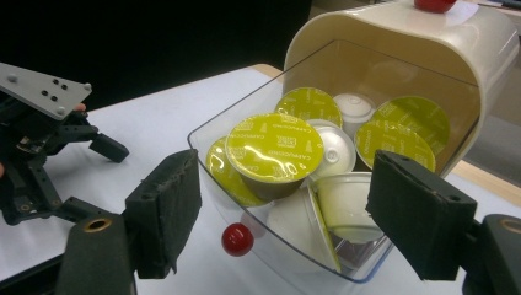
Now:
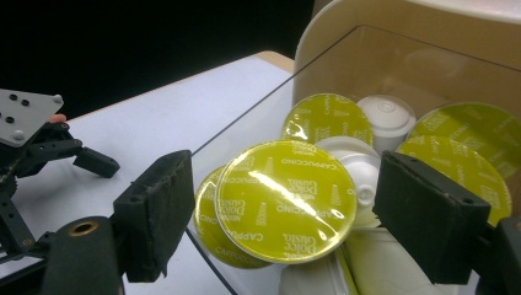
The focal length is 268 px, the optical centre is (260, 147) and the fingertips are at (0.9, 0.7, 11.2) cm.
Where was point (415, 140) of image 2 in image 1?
[372, 123]
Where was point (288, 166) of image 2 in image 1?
[277, 128]
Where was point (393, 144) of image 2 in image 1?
[357, 127]
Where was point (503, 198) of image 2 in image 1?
[430, 163]
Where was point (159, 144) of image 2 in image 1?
[162, 137]
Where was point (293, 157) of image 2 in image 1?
[280, 124]
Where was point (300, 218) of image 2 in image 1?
[284, 157]
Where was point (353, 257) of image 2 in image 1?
[321, 198]
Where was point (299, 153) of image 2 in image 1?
[285, 121]
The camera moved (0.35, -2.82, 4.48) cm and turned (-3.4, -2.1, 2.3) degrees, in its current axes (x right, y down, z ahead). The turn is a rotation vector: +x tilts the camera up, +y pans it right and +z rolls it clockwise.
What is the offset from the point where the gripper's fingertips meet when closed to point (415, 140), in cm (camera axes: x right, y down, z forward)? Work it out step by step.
In image 1: (372, 123)
Lens distortion: small
Corrected for the turn = (372, 123) rotated by (3.4, 2.1, -2.3) degrees = (383, 102)
Shift in y = 102 − 140 = -38 px
Pixels from centre = 102 − 147 = -45 px
Depth = (focal length × move down − pixels from centre × move ahead) / shift = (268 × (-2.82) − (-45) × 4.48) / (-38) = (-755.76 − (-201.6)) / (-38) = -554.16 / (-38) = 14.6 cm
Right of the camera ≈ 8.6 cm
Down from the camera ≈ -0.4 cm
Offset = (right, down, depth) − fingertips = (8.6, -0.4, 14.6) − (0.9, 0.7, 11.2) = (7.7, -1.1, 3.4) cm
If I closed now, would that point be between the fingertips? no
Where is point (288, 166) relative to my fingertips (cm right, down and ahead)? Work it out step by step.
In image 1: (277, 128)
Lens distortion: small
Corrected for the turn = (277, 128) rotated by (3.4, 2.1, -2.3) degrees = (286, 111)
Shift in y = 111 − 166 = -55 px
Pixels from centre = 111 − 147 = -36 px
Depth = (focal length × move down − pixels from centre × move ahead) / shift = (268 × (-2.82) − (-36) × 4.48) / (-55) = (-755.76 − (-161.28)) / (-55) = -594.48 / (-55) = 10.8 cm
Right of the camera = (x − centre x) × depth / focal length = (288 − 260) × 10.8 / 268 = 1.1 cm
Down from the camera = (y − centre y) × depth / focal length = (166 − 147) × 10.8 / 268 = 0.8 cm
Offset = (right, down, depth) − fingertips = (1.1, 0.8, 10.8) − (0.9, 0.7, 11.2) = (0.2, 0.1, -0.4) cm
If I closed now, would that point be between the fingertips? yes
